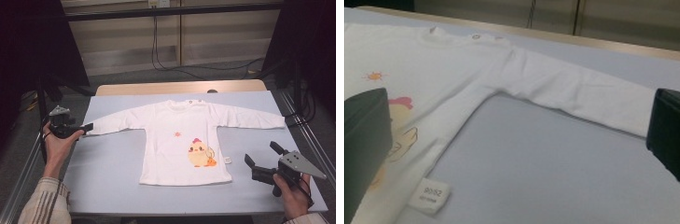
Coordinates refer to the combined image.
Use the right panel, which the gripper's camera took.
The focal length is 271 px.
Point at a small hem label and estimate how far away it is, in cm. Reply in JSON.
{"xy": [431, 194], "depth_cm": 18.3}
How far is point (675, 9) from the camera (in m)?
1.295
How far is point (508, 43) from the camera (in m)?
0.405
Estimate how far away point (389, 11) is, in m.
0.676
